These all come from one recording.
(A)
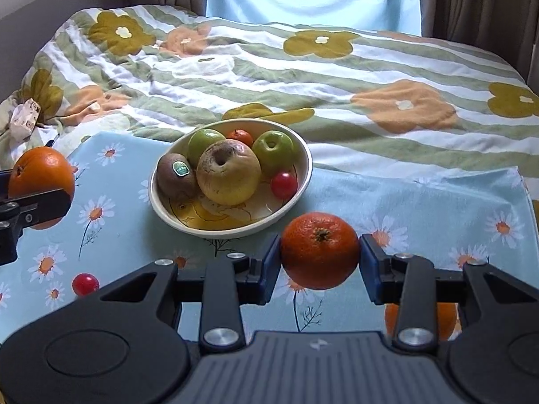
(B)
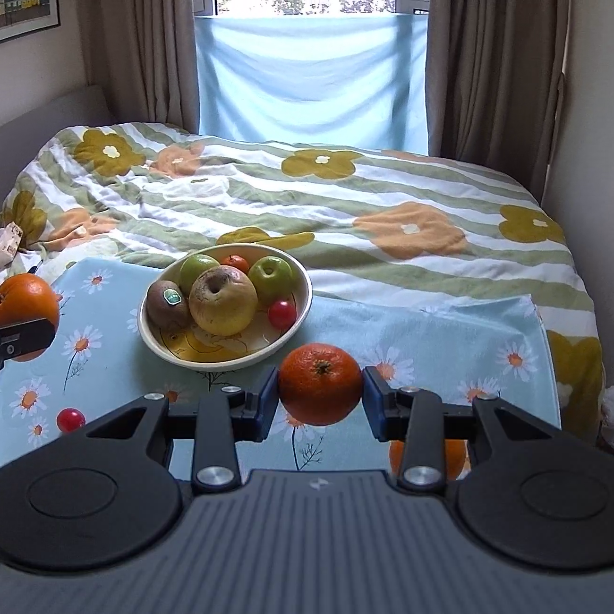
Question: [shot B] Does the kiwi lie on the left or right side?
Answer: left

